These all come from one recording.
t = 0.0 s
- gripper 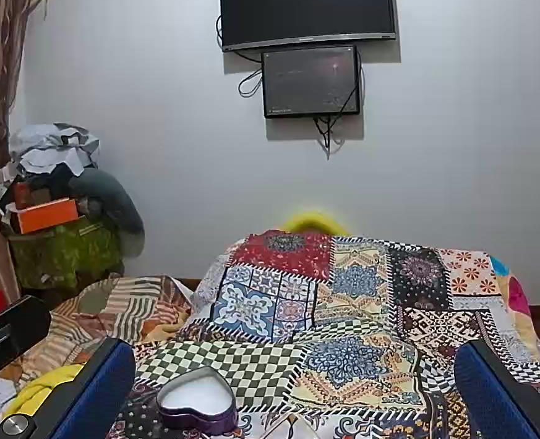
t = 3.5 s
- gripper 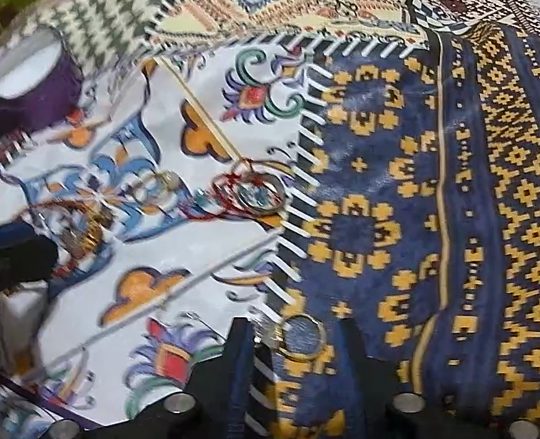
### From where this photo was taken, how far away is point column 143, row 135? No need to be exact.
0.2 metres.

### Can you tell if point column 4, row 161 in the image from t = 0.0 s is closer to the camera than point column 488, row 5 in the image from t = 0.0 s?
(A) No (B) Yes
A

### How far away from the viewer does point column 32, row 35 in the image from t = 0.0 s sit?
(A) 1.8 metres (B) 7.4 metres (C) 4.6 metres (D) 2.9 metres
A

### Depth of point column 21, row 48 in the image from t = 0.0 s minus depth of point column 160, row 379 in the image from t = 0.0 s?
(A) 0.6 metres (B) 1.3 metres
B

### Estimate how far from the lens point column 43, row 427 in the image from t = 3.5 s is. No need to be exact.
0.1 metres.

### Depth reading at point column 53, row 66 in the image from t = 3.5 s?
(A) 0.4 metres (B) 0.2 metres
B

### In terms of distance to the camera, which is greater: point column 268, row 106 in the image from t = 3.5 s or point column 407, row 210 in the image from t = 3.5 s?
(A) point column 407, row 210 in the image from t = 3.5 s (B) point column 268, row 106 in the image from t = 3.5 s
B

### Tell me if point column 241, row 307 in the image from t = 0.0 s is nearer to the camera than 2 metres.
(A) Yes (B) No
A

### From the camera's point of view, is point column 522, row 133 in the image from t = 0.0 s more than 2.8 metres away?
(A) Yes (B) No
B

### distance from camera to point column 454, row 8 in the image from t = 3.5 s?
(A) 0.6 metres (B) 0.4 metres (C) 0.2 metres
B

